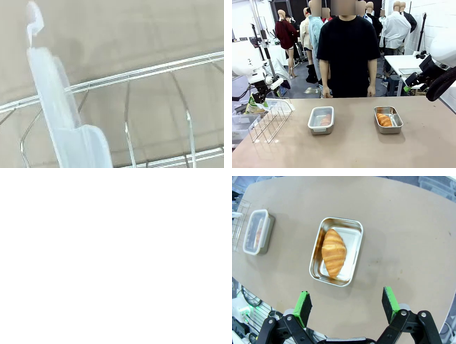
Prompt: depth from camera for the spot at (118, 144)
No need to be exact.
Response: Roughly 29 cm

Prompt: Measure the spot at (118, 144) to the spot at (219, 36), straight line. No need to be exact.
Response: Roughly 14 cm

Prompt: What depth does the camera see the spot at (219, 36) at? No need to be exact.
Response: Roughly 26 cm

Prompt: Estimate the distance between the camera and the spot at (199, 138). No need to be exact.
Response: Roughly 28 cm

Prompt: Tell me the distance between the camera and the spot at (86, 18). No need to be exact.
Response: Roughly 27 cm

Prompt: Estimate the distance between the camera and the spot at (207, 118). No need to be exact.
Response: Roughly 28 cm

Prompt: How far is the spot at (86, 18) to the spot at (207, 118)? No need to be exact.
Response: Roughly 14 cm

